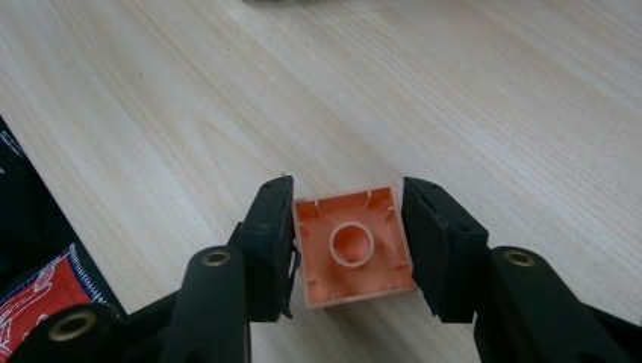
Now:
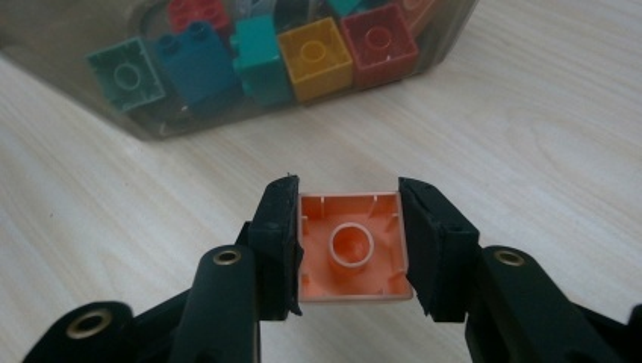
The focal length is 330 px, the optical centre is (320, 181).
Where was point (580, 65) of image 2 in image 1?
out of view
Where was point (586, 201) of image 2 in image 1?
out of view
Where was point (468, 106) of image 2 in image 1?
out of view
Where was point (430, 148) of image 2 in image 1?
[616, 43]
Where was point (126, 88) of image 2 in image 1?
out of view
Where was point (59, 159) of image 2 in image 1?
[150, 15]
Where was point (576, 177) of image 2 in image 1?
out of view
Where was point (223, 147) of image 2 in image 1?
[347, 18]
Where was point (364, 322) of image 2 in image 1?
[524, 233]
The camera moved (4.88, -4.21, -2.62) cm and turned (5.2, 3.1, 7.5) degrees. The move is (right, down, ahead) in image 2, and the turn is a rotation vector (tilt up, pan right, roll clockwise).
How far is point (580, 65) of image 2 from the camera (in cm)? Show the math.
Match in image 1: out of view, so can't triangulate
Depth ≈ 18.5 cm
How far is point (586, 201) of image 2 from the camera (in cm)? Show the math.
Match in image 1: out of view, so can't triangulate
Depth ≈ 15.6 cm
